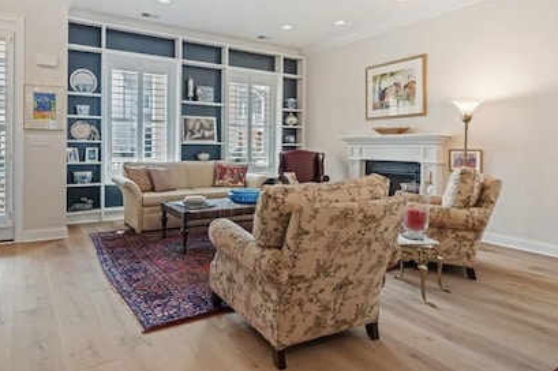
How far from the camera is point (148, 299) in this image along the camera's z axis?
2699mm

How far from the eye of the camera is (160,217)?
459cm

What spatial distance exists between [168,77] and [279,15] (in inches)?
77.7

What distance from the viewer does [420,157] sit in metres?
5.18

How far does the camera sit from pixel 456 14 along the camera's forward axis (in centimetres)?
484

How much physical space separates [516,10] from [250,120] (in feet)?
13.4

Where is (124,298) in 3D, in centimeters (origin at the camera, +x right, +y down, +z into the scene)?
(-112, 80, 271)

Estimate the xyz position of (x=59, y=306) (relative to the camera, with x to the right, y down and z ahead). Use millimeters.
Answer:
(-1511, 816, 2548)

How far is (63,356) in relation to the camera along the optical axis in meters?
1.98

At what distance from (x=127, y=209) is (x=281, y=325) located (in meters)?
3.39

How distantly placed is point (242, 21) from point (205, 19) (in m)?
0.55

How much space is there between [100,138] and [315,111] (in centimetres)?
384

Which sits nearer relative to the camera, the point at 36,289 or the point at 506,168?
the point at 36,289

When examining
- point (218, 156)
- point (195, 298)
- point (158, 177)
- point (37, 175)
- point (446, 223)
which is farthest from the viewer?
point (218, 156)

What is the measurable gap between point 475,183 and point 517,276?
0.90m

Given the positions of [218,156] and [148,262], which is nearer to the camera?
[148,262]

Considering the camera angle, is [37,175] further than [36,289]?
Yes

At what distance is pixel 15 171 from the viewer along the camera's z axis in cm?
387

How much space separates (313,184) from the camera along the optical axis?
6.60ft

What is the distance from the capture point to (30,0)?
376 cm

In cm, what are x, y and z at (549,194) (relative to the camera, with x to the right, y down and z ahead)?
(277, 6, 424)

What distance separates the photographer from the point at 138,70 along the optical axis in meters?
5.48

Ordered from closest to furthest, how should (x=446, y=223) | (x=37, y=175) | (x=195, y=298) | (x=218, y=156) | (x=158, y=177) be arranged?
1. (x=195, y=298)
2. (x=446, y=223)
3. (x=37, y=175)
4. (x=158, y=177)
5. (x=218, y=156)
